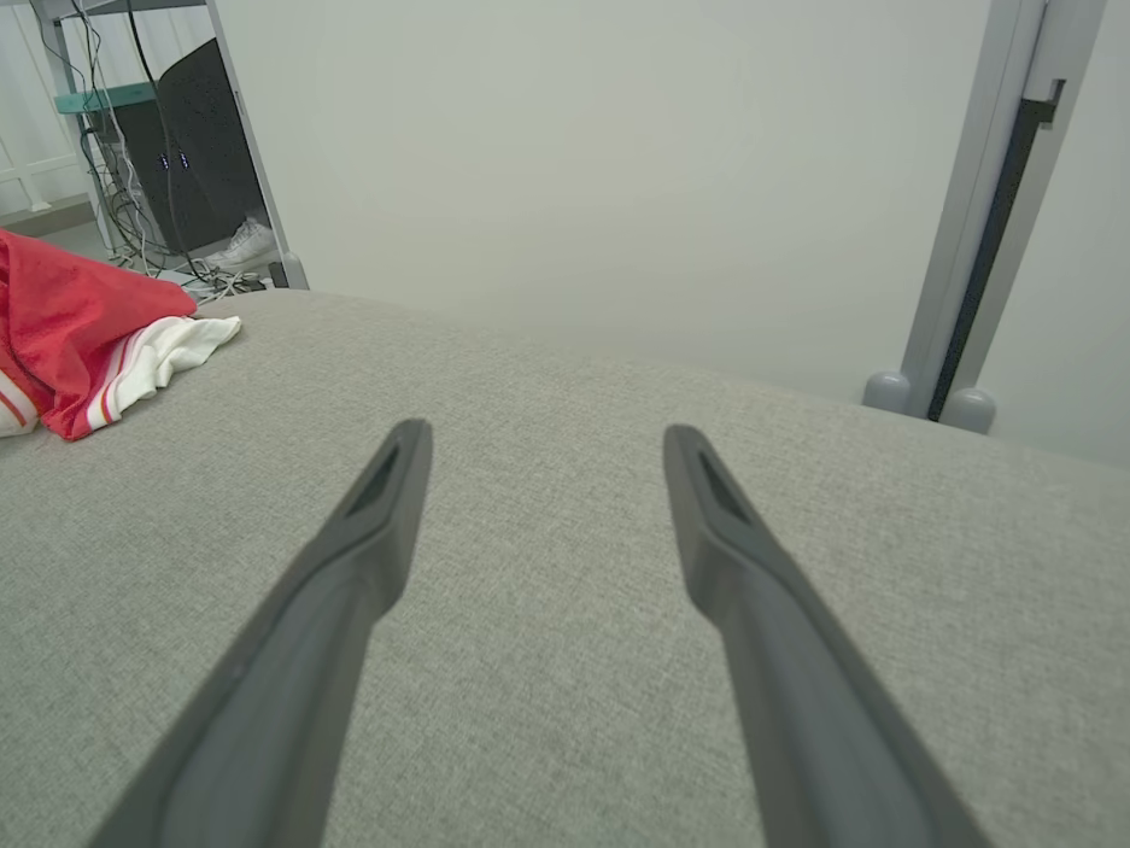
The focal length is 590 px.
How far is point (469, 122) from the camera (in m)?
0.70
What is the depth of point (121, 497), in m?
0.29
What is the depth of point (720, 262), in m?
0.61
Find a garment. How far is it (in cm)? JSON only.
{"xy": [27, 319], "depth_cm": 35.0}
